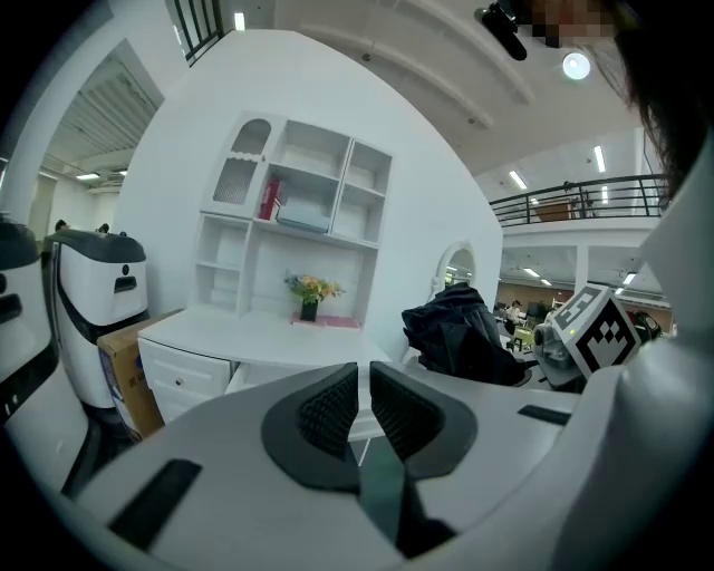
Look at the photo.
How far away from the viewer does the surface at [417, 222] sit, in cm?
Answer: 128.4 centimetres
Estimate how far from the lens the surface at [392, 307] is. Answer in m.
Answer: 1.290 metres
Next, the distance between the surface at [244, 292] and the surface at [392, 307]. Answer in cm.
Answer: 100.5 centimetres
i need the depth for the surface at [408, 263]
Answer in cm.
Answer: 129.7 centimetres
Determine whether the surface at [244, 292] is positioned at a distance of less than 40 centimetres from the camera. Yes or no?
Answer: no
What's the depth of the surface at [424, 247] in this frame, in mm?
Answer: 1338 millimetres
